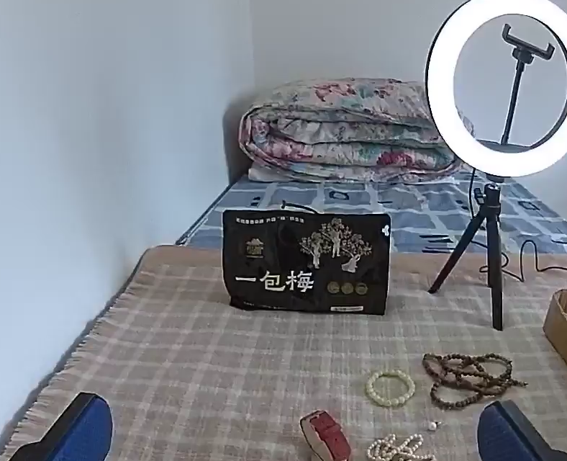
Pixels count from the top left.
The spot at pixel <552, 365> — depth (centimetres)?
Roughly 47.6cm from the viewpoint.
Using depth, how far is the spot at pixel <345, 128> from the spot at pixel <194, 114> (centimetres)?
Straight line: 49.9cm.
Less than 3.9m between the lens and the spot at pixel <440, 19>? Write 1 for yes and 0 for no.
1
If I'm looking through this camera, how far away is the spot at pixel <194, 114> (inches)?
The depth is 42.8in.
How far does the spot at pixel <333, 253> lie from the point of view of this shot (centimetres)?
61.5cm, roughly.
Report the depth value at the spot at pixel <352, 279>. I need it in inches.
24.2in from the camera.
